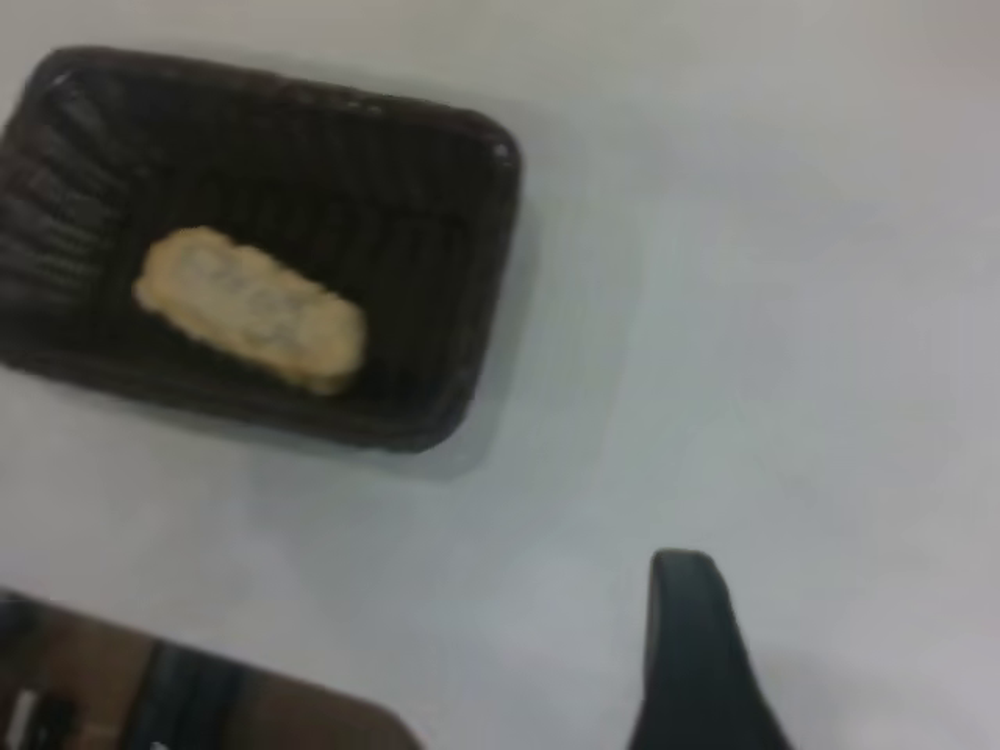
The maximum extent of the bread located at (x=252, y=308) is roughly 0.152 m.
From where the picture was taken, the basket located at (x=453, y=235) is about 0.609 m away.
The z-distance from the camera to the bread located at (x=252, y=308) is 0.567 m.
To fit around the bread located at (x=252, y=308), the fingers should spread 0.063 m.
